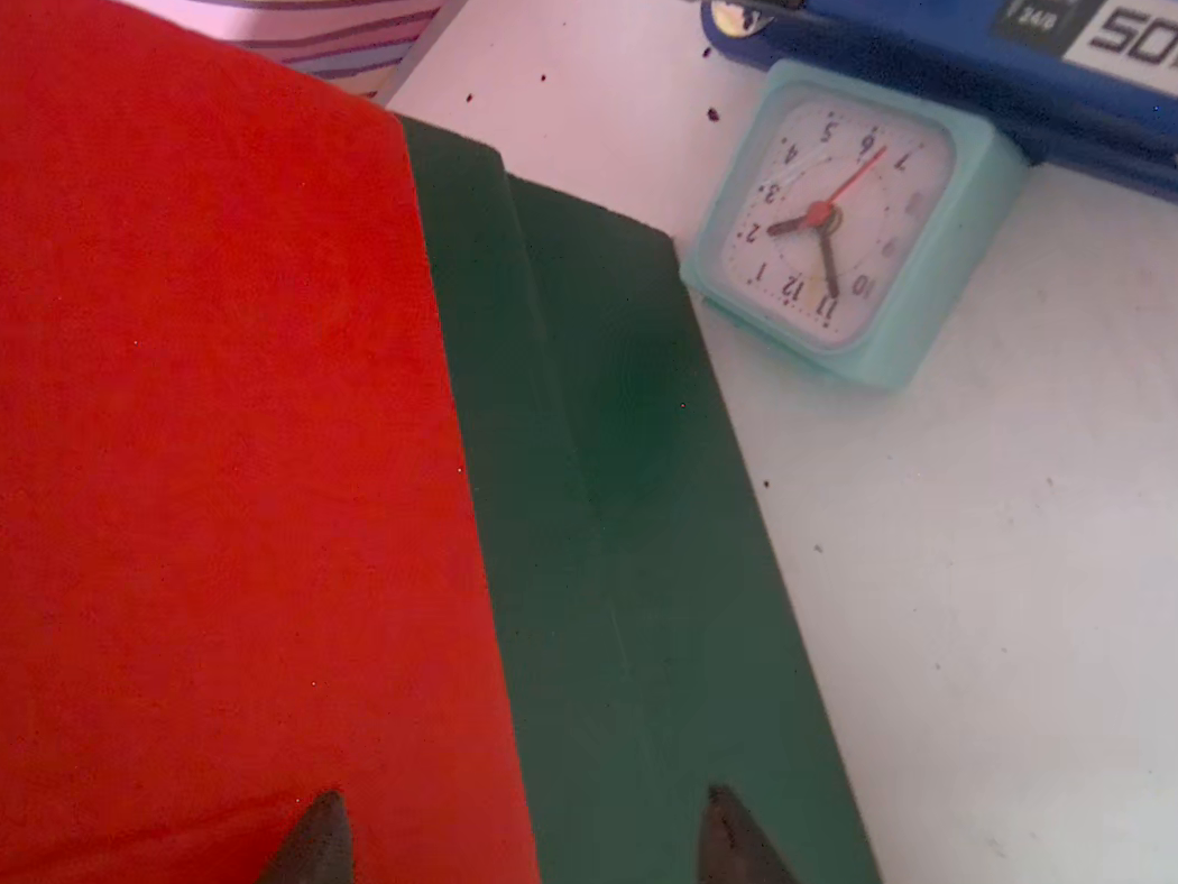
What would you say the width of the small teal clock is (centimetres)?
about 6.4cm
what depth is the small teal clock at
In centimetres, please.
about 17.8cm
